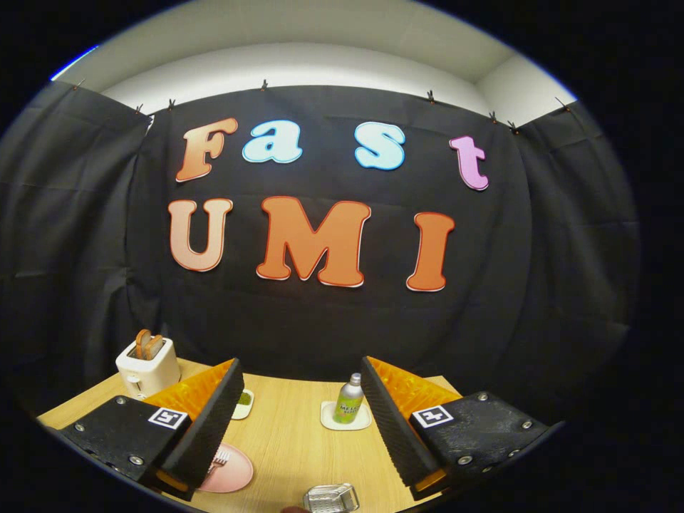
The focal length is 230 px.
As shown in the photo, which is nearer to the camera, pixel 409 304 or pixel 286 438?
pixel 286 438

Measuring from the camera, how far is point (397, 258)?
0.78 meters

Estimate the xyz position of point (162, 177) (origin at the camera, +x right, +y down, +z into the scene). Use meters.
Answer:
(-0.791, -0.437, 0.773)

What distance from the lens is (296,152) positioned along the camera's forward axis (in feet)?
2.54

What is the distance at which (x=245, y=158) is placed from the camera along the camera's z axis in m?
0.77

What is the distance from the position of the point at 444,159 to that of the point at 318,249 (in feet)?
2.12

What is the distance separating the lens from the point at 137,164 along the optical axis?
76.5cm

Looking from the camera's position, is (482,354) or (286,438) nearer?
(286,438)

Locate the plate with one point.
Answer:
(232, 472)

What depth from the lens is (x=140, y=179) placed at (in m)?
0.77

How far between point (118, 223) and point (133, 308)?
0.47 meters

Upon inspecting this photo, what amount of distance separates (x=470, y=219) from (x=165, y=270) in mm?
1257

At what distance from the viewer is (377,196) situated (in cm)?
77.8

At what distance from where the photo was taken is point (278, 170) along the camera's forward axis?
770mm

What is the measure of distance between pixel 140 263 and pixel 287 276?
712 millimetres

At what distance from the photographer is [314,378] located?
0.77m

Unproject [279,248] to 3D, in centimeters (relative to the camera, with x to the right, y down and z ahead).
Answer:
(-20.6, -3.2, 75.8)

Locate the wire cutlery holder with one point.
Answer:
(330,498)
